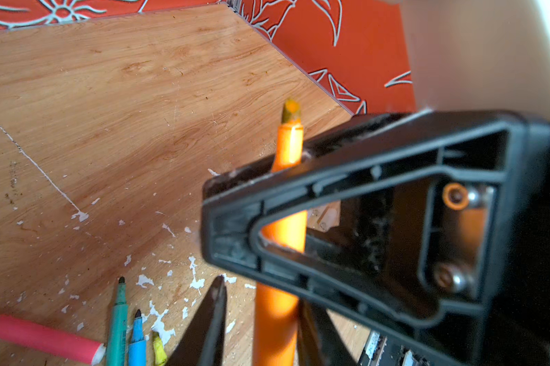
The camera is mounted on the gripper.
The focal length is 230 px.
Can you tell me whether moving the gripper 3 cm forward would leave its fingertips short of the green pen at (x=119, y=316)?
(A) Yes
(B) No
A
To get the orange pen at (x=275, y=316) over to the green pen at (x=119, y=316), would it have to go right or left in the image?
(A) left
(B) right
A
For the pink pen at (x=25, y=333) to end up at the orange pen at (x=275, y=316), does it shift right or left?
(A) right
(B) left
A
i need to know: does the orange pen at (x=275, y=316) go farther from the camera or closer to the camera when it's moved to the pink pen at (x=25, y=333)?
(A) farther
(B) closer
A
